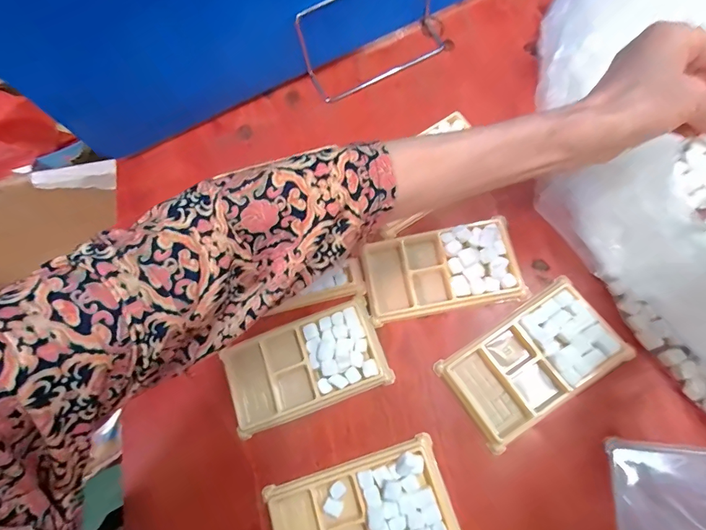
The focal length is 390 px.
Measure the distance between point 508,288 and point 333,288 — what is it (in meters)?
0.15

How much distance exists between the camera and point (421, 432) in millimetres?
310

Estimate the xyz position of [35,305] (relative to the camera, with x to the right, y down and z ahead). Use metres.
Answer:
(-0.136, 0.017, 0.165)

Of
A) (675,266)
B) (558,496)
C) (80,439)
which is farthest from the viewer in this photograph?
(675,266)

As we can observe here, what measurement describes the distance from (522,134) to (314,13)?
26.8 cm

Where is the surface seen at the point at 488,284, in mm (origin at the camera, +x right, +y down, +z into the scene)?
(118, 17, 335)

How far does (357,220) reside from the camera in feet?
0.76

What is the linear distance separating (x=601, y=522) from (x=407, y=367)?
0.17 m

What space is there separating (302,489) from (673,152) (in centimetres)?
42.8

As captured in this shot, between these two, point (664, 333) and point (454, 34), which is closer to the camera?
point (664, 333)

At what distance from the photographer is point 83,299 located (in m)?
0.17

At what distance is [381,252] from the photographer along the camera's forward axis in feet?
1.19

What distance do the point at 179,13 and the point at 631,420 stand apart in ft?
1.53

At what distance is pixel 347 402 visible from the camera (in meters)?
0.33

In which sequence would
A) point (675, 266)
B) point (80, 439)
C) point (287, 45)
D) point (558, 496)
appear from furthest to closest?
point (287, 45) → point (675, 266) → point (558, 496) → point (80, 439)

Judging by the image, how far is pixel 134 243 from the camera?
0.19 m

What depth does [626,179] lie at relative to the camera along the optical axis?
0.33 m

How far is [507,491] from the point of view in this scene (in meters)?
0.30

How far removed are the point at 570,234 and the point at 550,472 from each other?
18.8cm

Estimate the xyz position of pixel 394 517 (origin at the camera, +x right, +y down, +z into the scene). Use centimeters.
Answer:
(3.1, 18.7, 28.7)

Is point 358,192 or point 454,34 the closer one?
point 358,192

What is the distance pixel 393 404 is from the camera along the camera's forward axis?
1.058 feet

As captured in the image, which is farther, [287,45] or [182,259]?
[287,45]
